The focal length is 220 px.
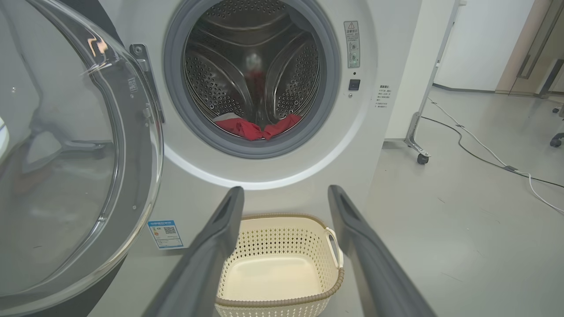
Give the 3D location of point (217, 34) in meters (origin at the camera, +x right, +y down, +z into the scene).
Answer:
(-0.191, -0.353, 0.635)

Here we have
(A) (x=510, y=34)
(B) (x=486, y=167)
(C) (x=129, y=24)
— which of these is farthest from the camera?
(A) (x=510, y=34)

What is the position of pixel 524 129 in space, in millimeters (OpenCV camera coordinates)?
(1829, -184, 1550)

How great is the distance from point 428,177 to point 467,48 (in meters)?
2.244

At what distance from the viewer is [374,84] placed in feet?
1.311

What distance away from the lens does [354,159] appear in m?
0.475

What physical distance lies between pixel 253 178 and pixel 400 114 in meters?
0.904

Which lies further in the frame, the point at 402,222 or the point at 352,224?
the point at 402,222

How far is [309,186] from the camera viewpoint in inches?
19.46

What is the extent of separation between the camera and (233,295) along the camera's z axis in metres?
0.467

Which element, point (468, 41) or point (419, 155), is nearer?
point (419, 155)

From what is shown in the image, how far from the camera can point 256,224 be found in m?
0.512

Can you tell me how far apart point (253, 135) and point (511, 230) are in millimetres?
889

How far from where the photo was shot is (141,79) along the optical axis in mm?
234

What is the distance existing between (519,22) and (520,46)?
27.9 cm

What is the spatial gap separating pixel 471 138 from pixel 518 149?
0.260m

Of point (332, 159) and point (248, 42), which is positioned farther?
point (248, 42)

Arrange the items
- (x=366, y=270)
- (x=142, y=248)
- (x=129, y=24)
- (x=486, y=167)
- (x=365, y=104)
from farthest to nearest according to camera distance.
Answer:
(x=486, y=167)
(x=142, y=248)
(x=365, y=104)
(x=129, y=24)
(x=366, y=270)

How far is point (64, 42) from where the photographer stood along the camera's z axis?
0.651 ft

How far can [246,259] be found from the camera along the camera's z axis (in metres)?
0.535

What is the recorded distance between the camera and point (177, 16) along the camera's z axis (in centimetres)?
32.6

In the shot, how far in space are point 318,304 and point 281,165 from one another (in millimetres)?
262

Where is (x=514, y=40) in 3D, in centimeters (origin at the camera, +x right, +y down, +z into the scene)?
(254.2, -123.6, 221.3)
